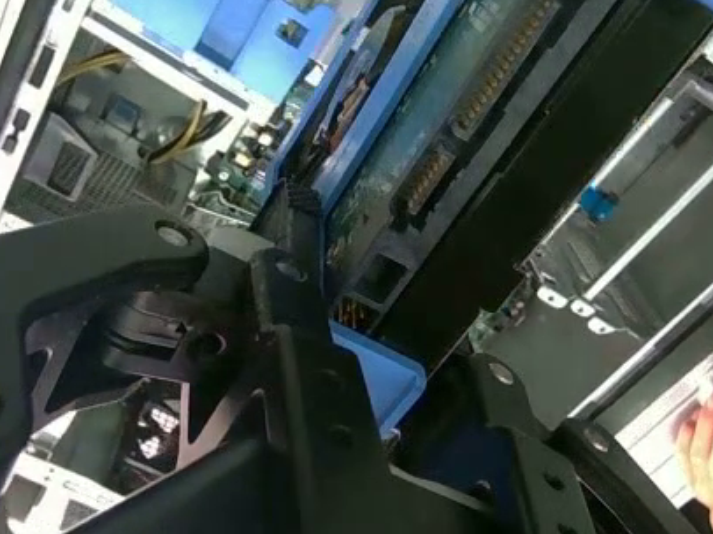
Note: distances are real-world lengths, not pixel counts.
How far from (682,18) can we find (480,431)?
66 mm

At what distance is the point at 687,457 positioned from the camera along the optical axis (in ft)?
1.948

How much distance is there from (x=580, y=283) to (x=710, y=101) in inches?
4.23

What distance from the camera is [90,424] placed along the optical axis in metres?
0.440

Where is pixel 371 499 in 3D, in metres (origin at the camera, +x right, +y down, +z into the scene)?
(0.002, 0.025, 0.073)

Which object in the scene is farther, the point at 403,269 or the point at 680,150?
the point at 680,150

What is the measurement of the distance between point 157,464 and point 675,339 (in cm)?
30.6

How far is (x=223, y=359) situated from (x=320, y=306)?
1.8 centimetres

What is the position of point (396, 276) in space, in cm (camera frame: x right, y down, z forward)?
(0.7, 0.2, 12.4)

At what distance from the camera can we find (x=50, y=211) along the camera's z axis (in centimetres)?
35.0

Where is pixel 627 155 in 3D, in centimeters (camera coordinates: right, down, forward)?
(18.5, -7.6, 49.1)

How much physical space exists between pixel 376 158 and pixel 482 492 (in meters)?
0.066

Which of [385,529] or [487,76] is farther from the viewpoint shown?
[487,76]

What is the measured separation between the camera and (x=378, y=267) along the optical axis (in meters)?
0.125

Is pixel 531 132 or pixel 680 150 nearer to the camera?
pixel 531 132

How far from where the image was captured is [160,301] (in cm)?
10.2

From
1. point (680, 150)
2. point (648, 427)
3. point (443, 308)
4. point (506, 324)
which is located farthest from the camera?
point (648, 427)

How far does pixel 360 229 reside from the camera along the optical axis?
0.420 feet

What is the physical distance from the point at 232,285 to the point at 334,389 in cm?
3.4

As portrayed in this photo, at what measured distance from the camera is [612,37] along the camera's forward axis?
0.102 metres

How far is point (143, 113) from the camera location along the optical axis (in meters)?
0.460

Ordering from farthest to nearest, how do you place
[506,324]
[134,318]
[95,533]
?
[506,324] > [134,318] > [95,533]

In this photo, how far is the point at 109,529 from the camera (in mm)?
64
